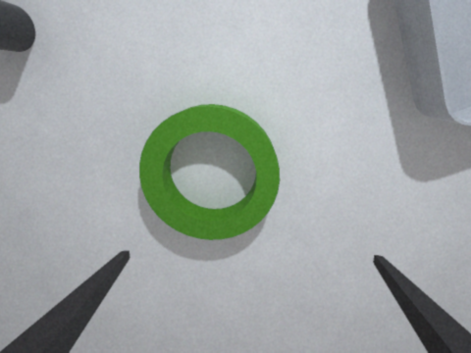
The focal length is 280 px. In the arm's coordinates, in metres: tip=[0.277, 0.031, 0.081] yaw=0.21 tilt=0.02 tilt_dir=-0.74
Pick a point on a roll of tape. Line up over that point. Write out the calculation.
Roll of tape: at (188, 211)
Where the gripper would land: (250, 163)
Offset right in the picture ≈ -0.053 m
Offset up in the picture ≈ -0.039 m
Picture right, in the arm's axes = (cos(yaw), sin(yaw)) = (cos(0.21), sin(0.21)) = (0.978, 0.208)
Picture up, in the arm's axes = (-sin(yaw), cos(yaw)) = (-0.208, 0.978)
Move = offset right × picture right + offset up × picture up = -0.053 × (0.978, 0.208) + (-0.039) × (-0.208, 0.978) = (-0.044, -0.049) m
Target = tip + move = (0.277, 0.031) + (-0.044, -0.049) = (0.233, -0.018) m
Length of the move = √((-0.044)² + (-0.049)²) = 0.066 m
Already lined up (within 0.02 m)? 0.066 ≥ 0.02, so no
